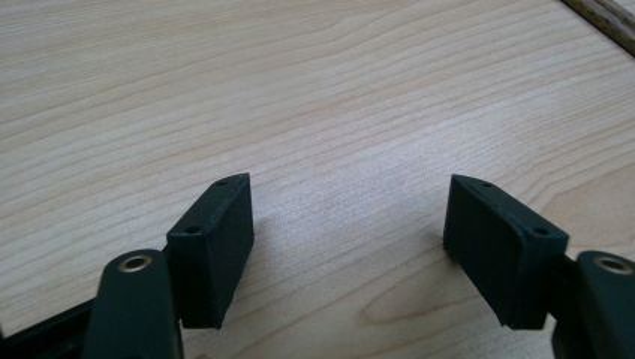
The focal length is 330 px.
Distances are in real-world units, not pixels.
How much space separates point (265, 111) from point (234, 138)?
18 millimetres

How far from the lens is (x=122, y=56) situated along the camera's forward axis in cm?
15.1

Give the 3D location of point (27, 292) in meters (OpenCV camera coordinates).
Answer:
(-0.088, 0.034, 0.098)

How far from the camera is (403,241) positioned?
0.106m

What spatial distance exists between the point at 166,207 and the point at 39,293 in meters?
0.043

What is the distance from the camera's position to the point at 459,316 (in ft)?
0.311

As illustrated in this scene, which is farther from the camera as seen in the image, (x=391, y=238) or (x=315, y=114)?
(x=315, y=114)

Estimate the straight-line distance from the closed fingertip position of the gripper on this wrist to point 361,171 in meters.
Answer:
0.014

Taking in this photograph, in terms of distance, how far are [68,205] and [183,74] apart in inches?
2.78

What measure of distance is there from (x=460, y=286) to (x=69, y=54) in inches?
7.57

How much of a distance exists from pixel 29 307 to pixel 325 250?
0.090 m

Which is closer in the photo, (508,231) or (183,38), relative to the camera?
(508,231)

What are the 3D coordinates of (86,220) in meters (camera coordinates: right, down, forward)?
(-0.079, 0.014, 0.110)

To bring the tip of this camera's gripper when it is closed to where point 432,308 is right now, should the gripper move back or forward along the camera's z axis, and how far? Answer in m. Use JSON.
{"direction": "back", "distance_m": 0.018}

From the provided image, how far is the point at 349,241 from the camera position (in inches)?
4.18

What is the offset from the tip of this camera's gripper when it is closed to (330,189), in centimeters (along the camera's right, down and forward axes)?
(-0.5, -0.4, 0.2)

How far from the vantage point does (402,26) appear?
0.533 ft

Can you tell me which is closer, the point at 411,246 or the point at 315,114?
the point at 411,246

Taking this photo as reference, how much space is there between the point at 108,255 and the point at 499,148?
0.472ft

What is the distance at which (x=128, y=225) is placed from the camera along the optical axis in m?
0.109

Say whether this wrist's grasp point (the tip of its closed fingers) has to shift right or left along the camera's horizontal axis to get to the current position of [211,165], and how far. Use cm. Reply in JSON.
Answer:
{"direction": "left", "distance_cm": 4.9}

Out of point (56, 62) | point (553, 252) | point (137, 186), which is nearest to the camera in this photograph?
point (553, 252)

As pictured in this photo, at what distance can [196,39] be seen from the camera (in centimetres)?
15.7

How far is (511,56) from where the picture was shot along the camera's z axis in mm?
152

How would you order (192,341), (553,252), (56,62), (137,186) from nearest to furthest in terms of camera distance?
(553,252), (192,341), (137,186), (56,62)

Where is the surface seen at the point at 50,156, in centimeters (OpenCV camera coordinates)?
(-10.2, -0.9, 12.3)

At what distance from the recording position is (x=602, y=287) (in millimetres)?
54
